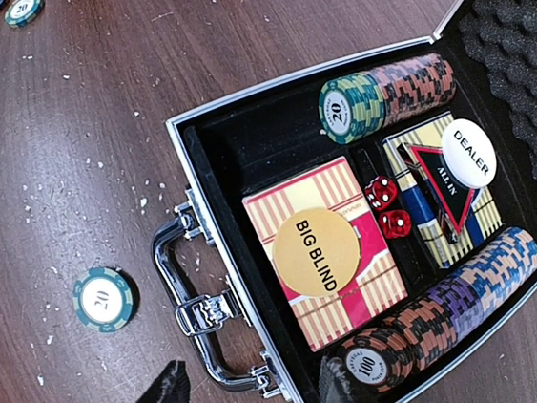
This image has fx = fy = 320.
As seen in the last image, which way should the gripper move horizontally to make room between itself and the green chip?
right
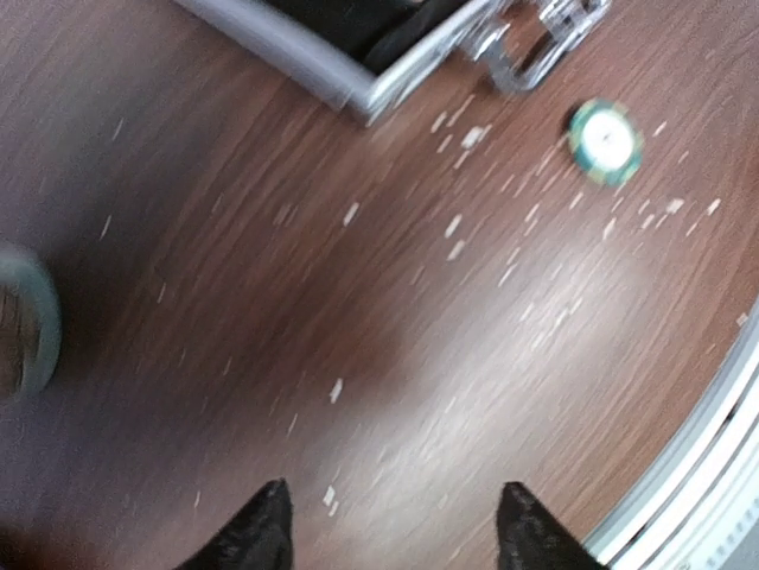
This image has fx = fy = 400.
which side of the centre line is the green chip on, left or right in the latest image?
right
